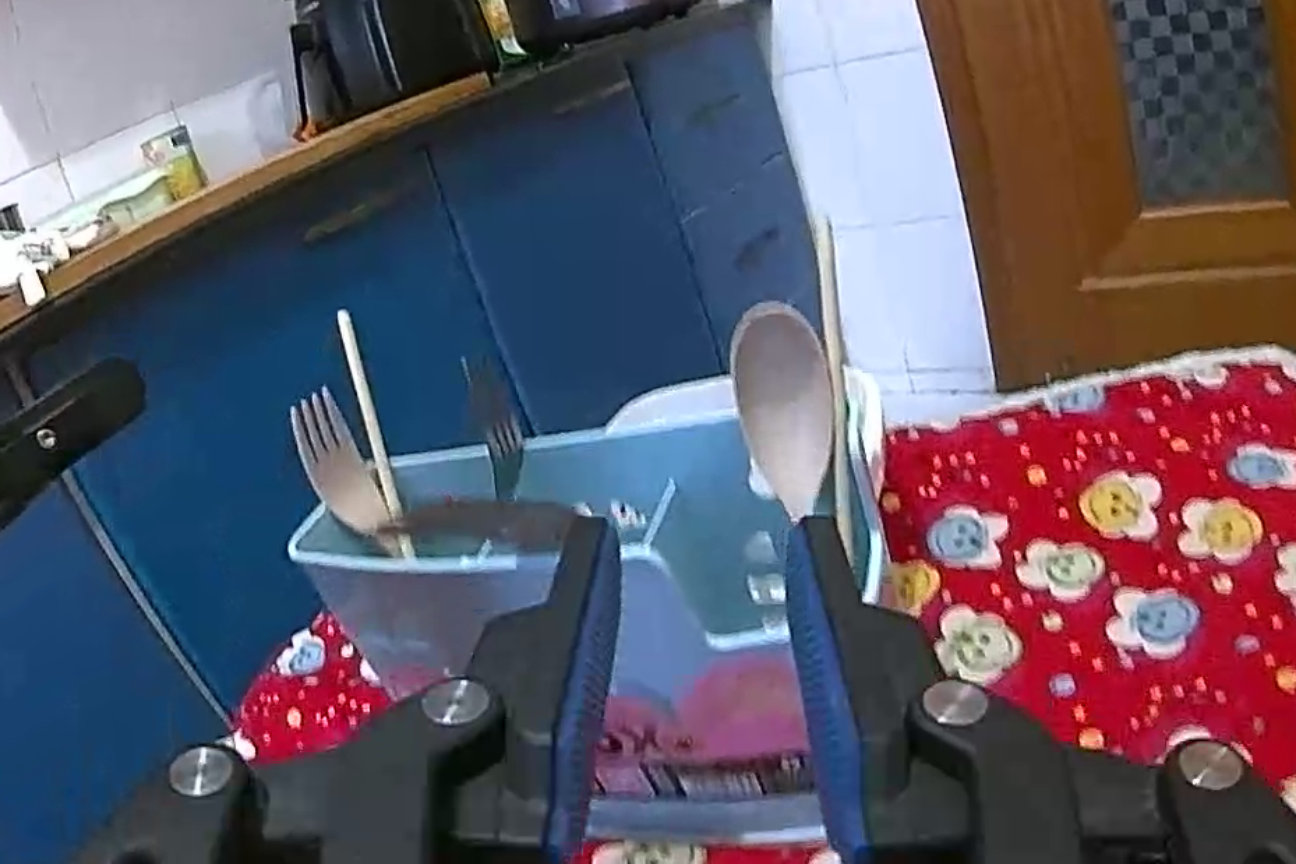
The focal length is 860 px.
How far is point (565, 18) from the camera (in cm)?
123.1
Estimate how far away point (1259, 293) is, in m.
1.177
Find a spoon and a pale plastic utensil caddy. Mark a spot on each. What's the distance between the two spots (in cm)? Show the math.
Spoon: pixel (783, 399), depth: about 24.7 cm
Pale plastic utensil caddy: pixel (706, 751), depth: about 24.6 cm
Difference in the image plane: about 11.4 cm
Depth difference = 24.7 - 24.6 = 0.1 cm
Total distance = sqrt(difference in the image plane^2 + depth difference^2) = sqrt(11.4^2 + 0.1^2) = 11.4 cm
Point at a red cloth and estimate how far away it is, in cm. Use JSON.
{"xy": [1164, 556], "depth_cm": 31.8}
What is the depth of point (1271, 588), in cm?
27.2
